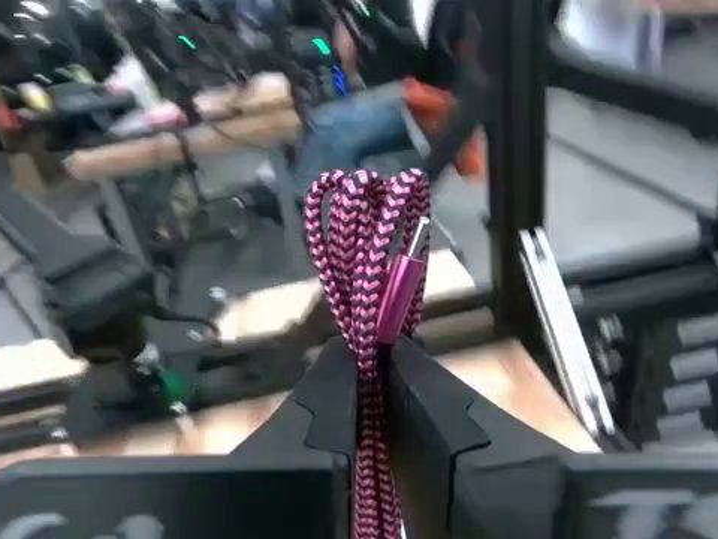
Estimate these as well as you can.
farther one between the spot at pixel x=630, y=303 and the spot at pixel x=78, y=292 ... The spot at pixel x=630, y=303.
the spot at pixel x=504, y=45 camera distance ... 340 millimetres.
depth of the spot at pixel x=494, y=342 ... 455 millimetres.
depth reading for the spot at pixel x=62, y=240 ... 378 millimetres.
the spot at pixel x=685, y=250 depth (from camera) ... 500 millimetres.
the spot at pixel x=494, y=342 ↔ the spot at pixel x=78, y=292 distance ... 360 millimetres.
